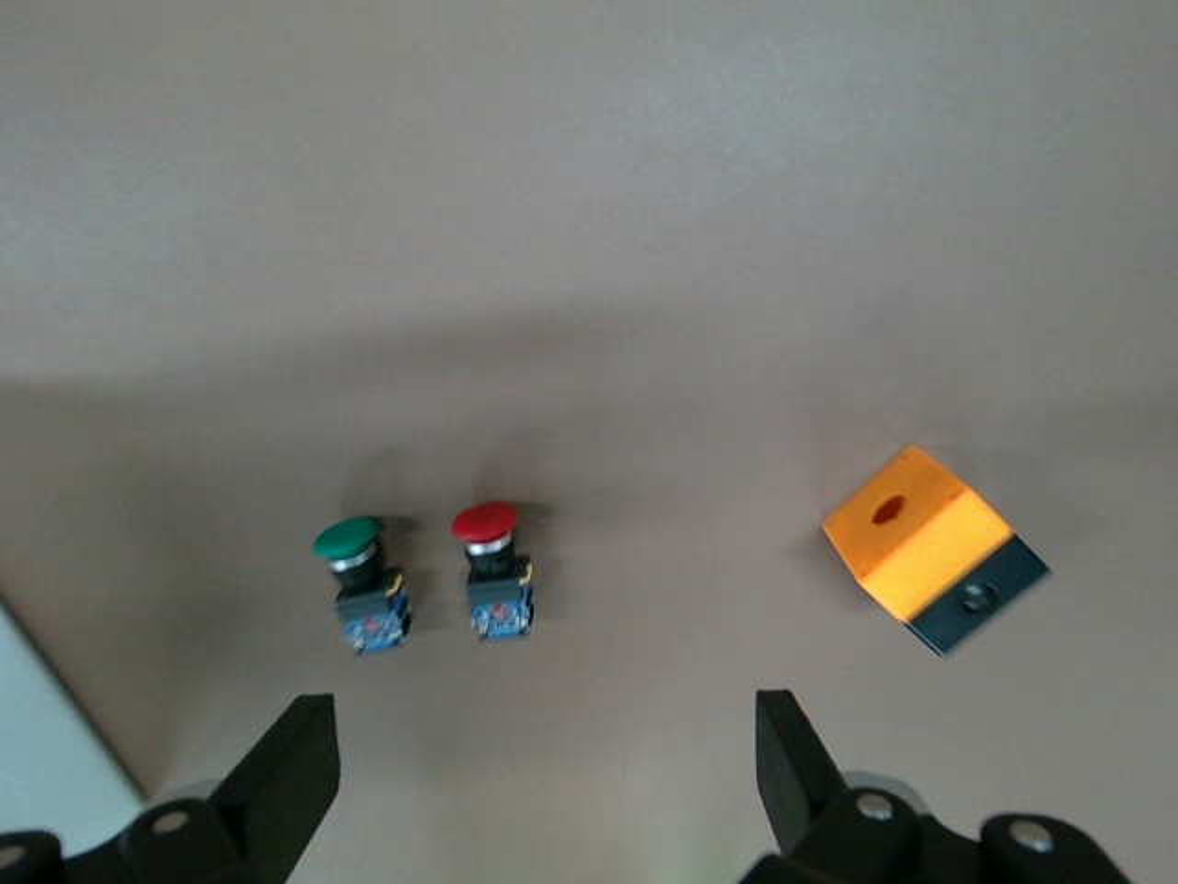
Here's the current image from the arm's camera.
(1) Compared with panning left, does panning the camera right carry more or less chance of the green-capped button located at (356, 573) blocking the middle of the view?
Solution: less
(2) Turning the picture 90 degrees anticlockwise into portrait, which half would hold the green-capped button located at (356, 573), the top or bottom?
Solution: bottom
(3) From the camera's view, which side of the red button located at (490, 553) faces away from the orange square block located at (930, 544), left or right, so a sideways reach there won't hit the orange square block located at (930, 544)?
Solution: left
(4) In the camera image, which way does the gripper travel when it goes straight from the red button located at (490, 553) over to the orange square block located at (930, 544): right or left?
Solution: right
